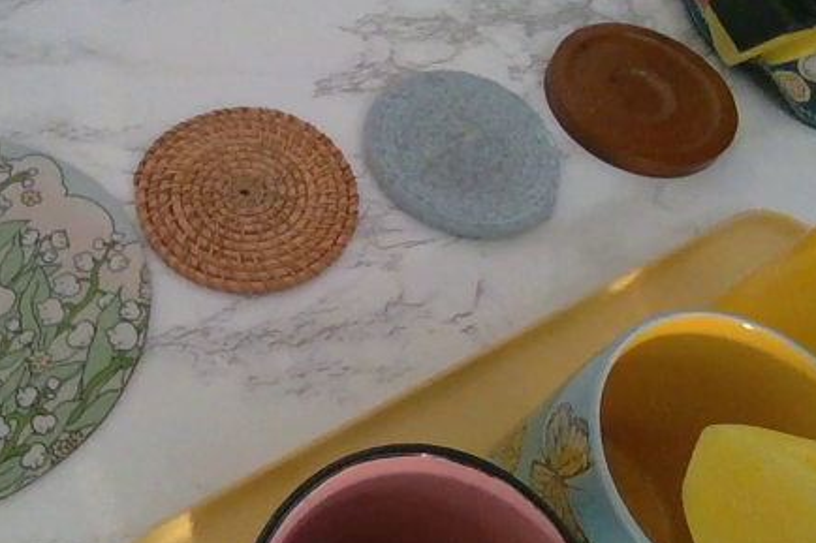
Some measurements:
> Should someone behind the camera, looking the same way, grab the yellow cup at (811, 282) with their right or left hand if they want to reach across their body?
left
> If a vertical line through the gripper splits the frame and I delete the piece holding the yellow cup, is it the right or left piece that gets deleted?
right
